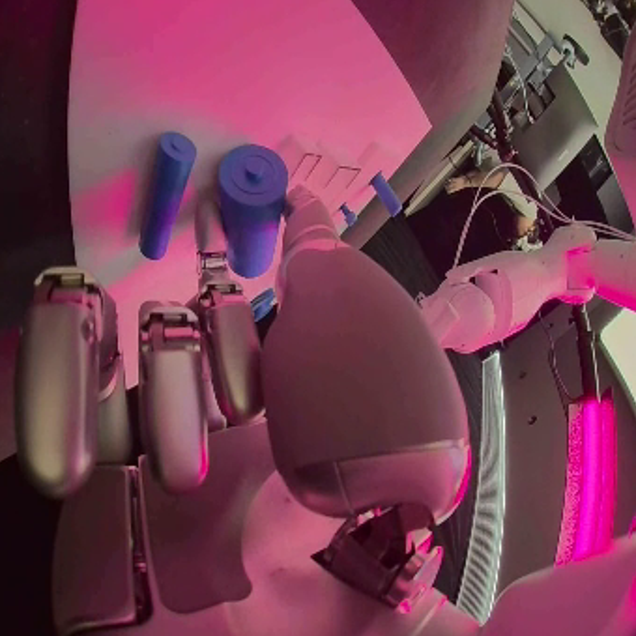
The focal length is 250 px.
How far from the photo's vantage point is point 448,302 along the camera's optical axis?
354mm

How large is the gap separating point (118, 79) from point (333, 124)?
0.417 ft

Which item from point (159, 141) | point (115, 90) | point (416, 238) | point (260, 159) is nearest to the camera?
point (115, 90)

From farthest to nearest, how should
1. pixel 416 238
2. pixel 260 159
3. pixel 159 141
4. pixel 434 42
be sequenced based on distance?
pixel 416 238 → pixel 434 42 → pixel 260 159 → pixel 159 141

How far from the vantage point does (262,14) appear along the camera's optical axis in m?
0.058

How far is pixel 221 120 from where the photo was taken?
3.29 inches

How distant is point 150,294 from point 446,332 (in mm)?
357

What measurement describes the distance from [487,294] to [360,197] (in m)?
0.241

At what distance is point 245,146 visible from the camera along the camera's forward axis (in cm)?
10.3

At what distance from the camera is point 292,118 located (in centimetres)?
11.2

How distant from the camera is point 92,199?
63 mm

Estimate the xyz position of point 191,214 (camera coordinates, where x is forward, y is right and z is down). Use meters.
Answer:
(0.116, -0.066, -0.043)

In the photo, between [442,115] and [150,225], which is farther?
[442,115]

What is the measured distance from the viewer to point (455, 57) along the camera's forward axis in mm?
180

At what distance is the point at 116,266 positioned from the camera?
0.327 ft

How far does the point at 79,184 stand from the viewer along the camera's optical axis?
0.179ft

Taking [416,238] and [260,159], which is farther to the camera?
[416,238]

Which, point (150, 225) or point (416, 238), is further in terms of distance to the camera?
point (416, 238)

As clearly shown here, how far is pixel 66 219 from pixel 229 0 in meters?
0.089

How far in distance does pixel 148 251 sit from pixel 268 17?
3.61 inches

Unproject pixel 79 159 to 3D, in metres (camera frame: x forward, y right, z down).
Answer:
(0.049, -0.075, -0.039)

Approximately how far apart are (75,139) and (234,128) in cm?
6.6

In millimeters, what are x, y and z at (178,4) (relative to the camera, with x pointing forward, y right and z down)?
(39, -35, -68)
